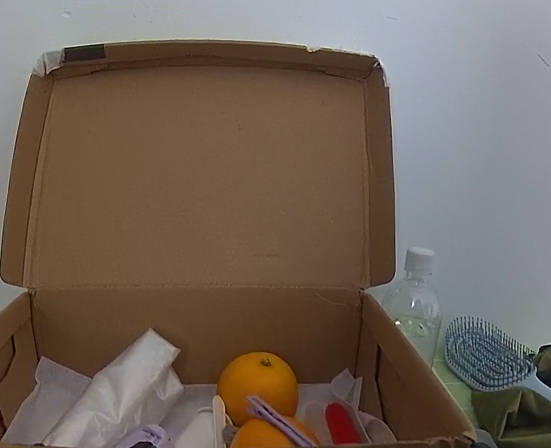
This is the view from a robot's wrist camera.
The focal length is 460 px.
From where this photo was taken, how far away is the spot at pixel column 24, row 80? 39.5cm
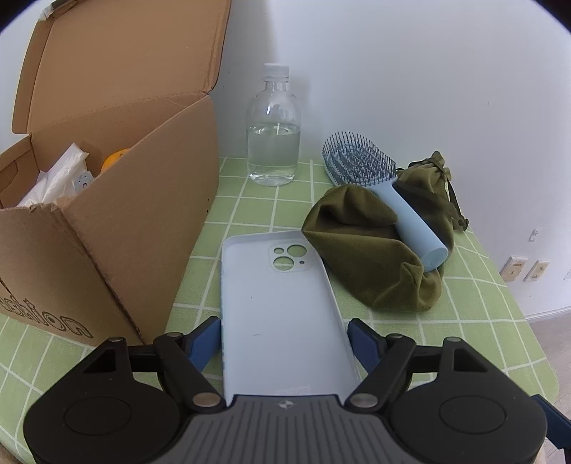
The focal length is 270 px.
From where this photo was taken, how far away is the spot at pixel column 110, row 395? 5.3cm
